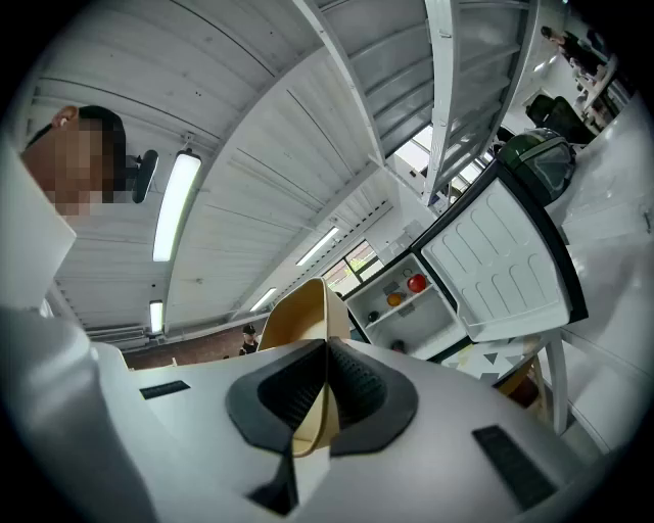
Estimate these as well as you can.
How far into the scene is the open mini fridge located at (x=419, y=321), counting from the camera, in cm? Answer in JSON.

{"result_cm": 71.4}

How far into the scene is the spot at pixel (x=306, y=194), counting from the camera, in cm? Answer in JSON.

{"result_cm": 224.5}

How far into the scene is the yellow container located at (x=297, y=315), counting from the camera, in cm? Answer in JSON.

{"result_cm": 19.4}

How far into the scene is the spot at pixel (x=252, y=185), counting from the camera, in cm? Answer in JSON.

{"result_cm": 161.2}

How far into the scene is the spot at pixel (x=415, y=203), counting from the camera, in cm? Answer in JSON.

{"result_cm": 348.1}

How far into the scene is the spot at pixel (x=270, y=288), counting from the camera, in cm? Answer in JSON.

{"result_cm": 369.9}

